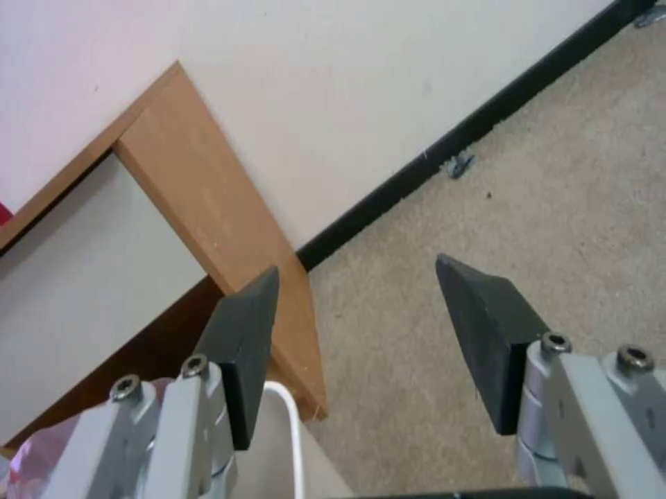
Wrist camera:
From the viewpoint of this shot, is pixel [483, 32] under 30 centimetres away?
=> No.
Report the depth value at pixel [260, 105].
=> I'd estimate 68.9 centimetres.
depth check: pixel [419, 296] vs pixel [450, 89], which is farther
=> Pixel [450, 89] lies farther out.
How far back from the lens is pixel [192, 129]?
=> The camera is 54.5 centimetres from pixel [192, 129].
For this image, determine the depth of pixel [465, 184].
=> The camera is 75.7 centimetres from pixel [465, 184].
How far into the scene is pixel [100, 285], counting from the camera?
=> It's roughly 42.0 centimetres from the lens.
